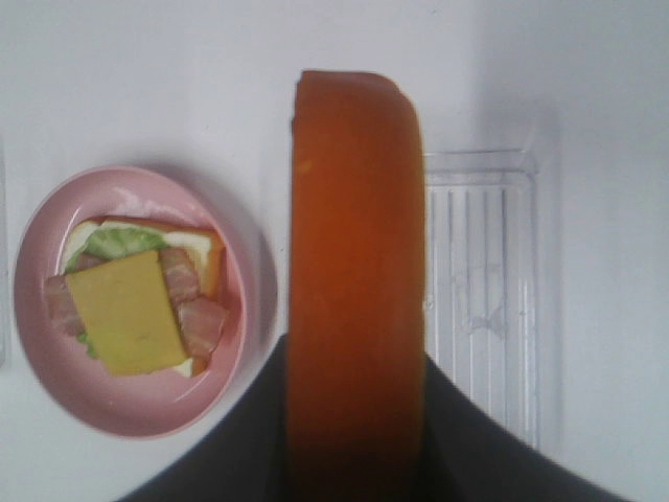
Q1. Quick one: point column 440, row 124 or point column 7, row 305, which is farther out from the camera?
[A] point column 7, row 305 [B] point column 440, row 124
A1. A

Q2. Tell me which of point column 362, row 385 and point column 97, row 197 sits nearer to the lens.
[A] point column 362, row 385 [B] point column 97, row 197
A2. A

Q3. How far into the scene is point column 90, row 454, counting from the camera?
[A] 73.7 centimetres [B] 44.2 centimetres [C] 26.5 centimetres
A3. B

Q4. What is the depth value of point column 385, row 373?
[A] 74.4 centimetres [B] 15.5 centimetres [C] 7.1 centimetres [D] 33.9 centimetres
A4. C

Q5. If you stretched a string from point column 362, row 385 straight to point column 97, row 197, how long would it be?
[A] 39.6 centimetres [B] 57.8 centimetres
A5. A

